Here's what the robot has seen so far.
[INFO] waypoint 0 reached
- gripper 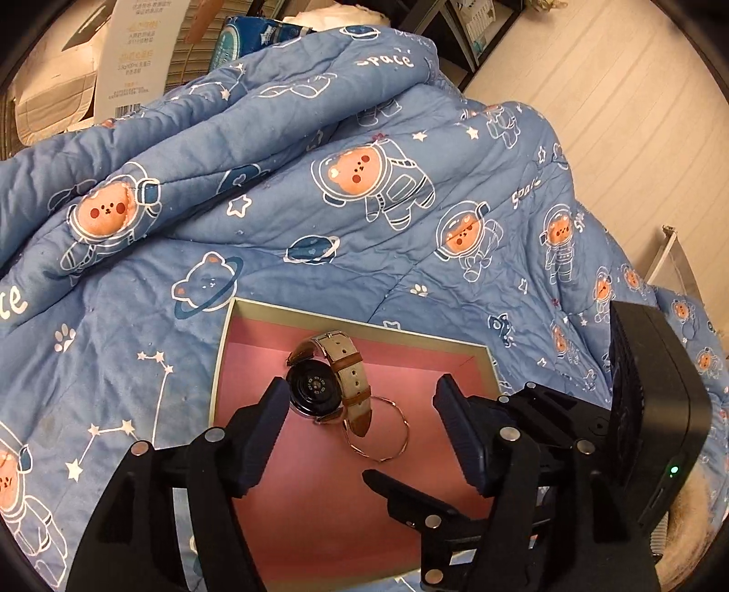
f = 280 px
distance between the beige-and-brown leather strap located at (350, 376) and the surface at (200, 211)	0.174 meters.
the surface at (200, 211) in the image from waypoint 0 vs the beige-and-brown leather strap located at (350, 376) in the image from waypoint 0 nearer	The beige-and-brown leather strap located at (350, 376) in the image from waypoint 0.
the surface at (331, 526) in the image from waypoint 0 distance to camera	0.128 meters.
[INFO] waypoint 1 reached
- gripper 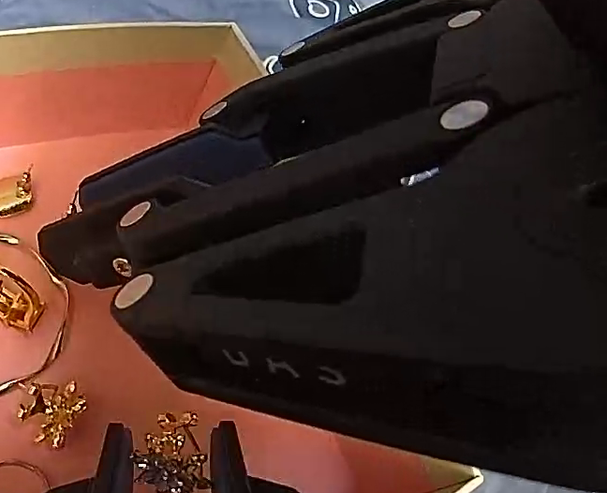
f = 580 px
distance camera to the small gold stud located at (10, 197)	0.153 meters.
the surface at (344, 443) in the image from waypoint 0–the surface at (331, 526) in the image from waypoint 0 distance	0.058 meters.
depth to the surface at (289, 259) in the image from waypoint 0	0.236 meters.
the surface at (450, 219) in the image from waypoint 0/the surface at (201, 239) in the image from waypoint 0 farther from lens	The surface at (450, 219) in the image from waypoint 0.
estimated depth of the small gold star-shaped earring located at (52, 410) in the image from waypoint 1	0.128 meters.
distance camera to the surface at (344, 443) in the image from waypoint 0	0.167 meters.
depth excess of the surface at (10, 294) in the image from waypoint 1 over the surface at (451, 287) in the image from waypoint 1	0.091 meters.
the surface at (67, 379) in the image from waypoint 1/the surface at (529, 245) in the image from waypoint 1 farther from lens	The surface at (67, 379) in the image from waypoint 1.
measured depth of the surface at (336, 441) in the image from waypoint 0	0.166 meters.
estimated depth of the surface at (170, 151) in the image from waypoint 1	0.129 meters.
